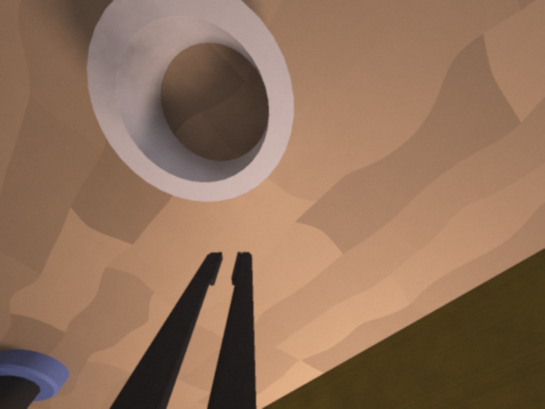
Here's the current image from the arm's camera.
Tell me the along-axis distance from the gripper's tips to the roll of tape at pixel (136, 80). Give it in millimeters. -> 55 mm
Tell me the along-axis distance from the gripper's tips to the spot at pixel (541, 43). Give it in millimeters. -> 90 mm
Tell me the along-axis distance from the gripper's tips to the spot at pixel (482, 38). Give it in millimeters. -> 89 mm
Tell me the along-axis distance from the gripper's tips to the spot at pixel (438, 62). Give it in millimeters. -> 89 mm
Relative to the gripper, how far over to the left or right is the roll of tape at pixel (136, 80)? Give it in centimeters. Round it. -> 6 cm to the left
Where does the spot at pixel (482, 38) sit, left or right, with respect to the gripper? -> right
